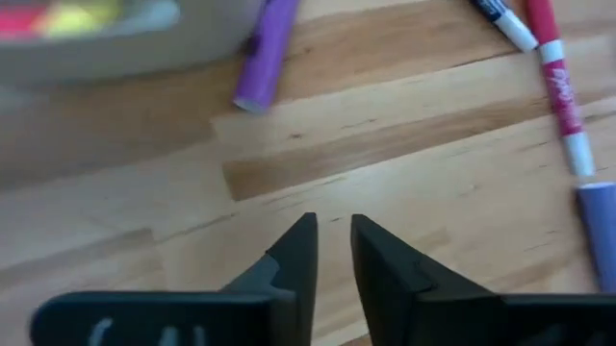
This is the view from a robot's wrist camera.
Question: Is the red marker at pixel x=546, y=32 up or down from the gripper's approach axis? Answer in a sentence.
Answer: You'd move up.

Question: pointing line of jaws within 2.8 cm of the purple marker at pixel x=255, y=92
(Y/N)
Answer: N

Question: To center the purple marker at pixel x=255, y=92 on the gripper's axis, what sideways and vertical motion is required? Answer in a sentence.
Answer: Move 4 cm left and 4 cm up.

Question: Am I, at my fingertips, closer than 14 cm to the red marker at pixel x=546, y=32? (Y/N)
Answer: N

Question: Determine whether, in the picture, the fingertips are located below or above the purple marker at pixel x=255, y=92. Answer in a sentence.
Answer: The fingertips appear below the purple marker at pixel x=255, y=92 in the picture.

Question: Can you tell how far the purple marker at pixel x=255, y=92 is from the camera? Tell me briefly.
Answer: 15 cm or so.

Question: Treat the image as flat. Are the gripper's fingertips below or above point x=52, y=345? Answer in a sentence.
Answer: In the image, the gripper's fingertips are above point x=52, y=345.

